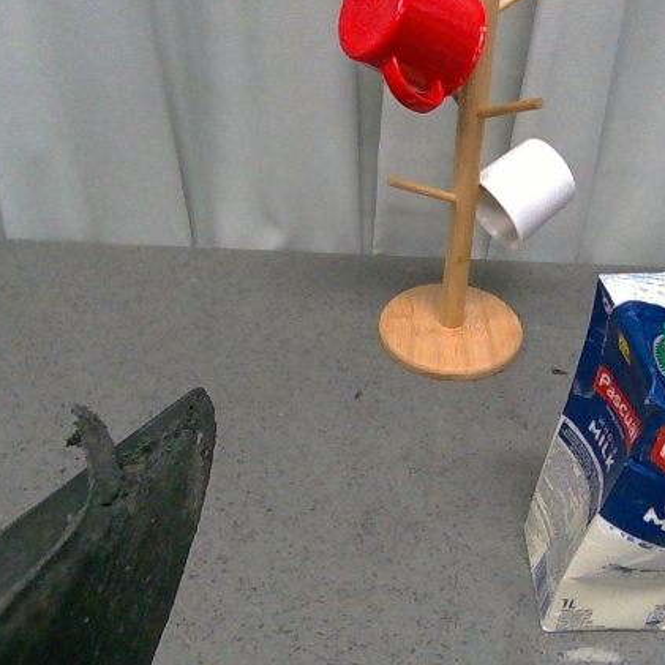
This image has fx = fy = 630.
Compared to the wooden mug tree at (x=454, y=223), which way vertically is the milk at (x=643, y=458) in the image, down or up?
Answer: down
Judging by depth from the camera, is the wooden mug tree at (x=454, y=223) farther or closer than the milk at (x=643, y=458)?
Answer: farther
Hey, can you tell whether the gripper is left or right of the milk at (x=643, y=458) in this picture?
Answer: left
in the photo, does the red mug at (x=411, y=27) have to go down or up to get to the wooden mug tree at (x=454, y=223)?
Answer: down
